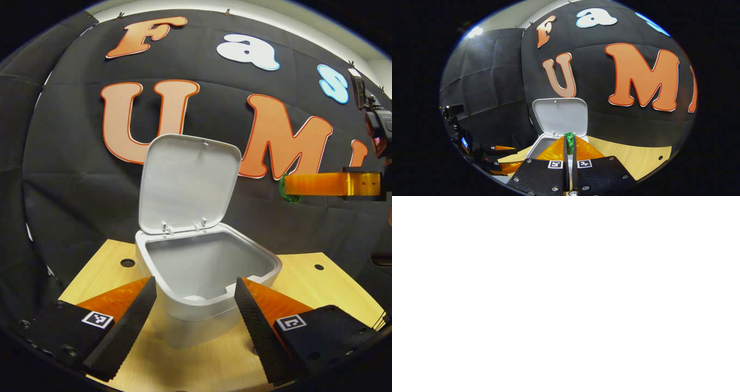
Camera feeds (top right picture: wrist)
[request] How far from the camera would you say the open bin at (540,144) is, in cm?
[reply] 32.6 centimetres
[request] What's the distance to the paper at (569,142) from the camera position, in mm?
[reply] 132 millimetres
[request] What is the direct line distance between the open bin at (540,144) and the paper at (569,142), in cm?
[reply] 26.3 centimetres
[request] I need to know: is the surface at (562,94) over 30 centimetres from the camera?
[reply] yes
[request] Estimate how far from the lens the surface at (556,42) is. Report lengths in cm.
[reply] 45.1 centimetres
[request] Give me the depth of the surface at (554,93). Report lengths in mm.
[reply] 644 millimetres
